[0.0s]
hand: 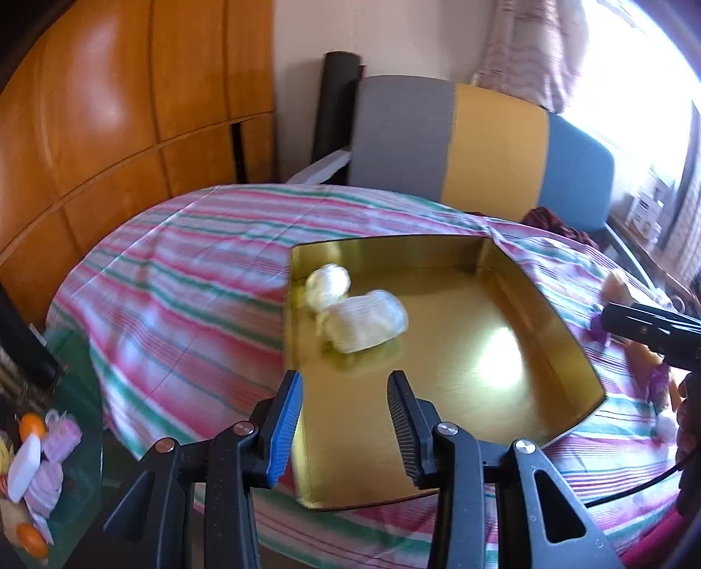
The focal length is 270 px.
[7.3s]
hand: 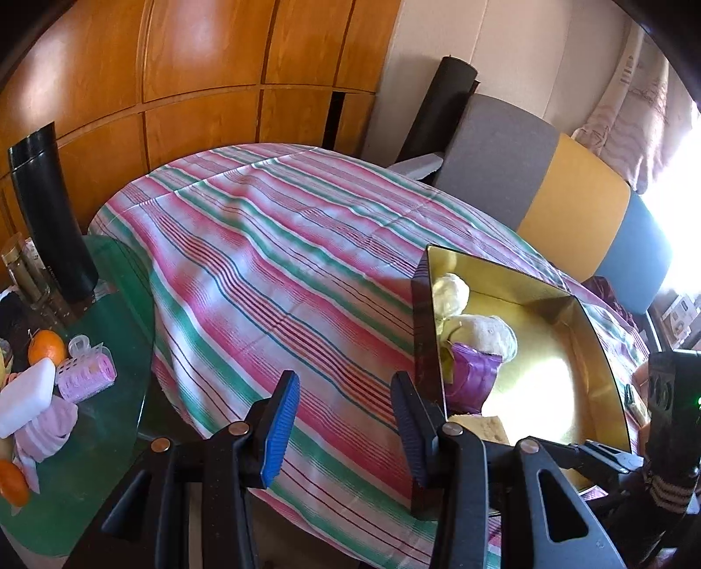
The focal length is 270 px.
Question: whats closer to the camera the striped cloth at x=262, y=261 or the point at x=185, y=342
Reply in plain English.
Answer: Going with the point at x=185, y=342.

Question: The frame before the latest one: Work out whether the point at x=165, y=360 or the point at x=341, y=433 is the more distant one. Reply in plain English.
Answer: The point at x=165, y=360, I'd say.

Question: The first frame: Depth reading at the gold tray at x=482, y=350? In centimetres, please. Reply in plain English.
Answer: Approximately 26.1 cm.

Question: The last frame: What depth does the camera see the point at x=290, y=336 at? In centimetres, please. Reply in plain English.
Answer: 23.8 cm.

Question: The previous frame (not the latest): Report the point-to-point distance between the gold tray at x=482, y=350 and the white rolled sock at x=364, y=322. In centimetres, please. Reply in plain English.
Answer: About 13.8 cm apart.

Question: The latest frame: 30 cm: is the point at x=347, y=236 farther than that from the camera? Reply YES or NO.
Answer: YES

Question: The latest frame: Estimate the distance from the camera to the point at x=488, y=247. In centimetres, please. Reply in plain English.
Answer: Approximately 43.1 cm.

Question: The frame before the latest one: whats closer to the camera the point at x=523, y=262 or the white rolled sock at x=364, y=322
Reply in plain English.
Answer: The white rolled sock at x=364, y=322.

